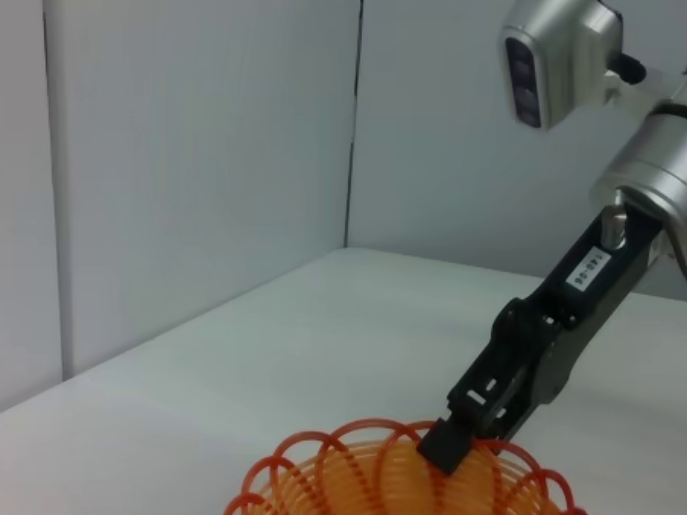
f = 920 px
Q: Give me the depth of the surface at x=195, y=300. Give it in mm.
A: 684 mm
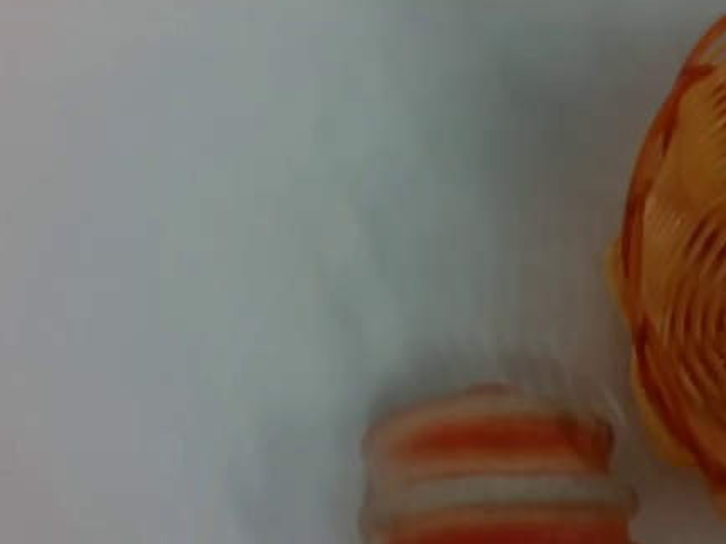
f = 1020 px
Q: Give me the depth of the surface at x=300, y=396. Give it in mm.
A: 232 mm
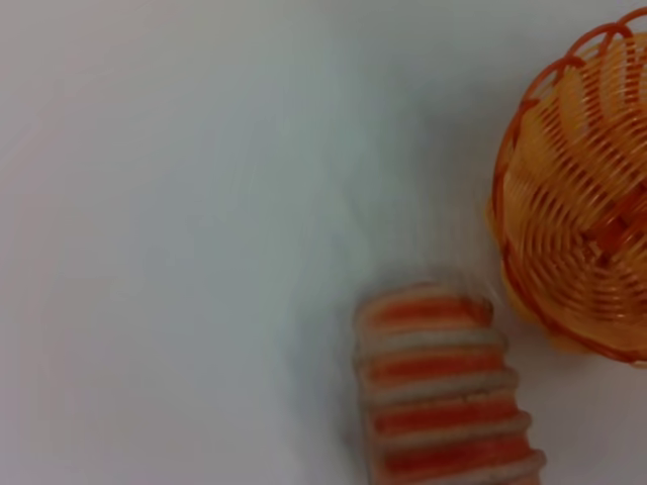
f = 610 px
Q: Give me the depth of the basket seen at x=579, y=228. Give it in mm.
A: 262 mm
